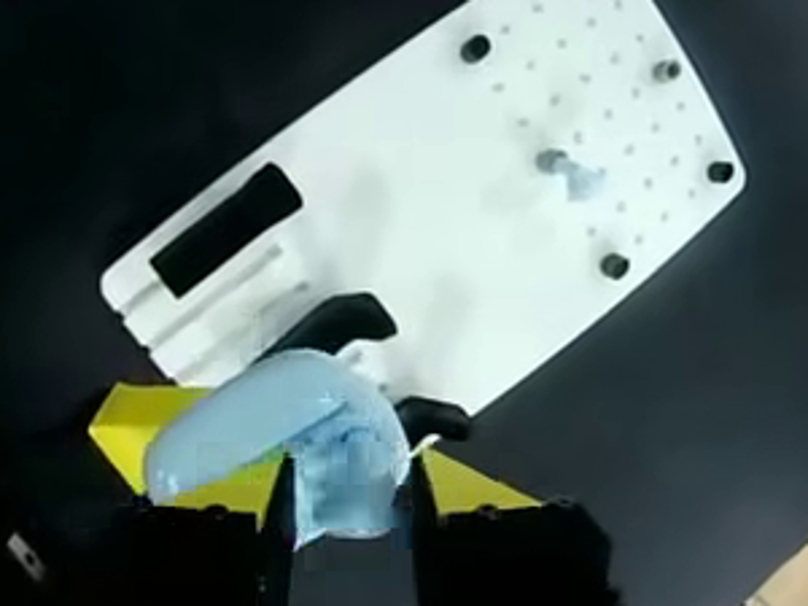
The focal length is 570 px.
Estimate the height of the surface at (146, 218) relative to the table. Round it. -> 0 cm
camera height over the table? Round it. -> 25 cm
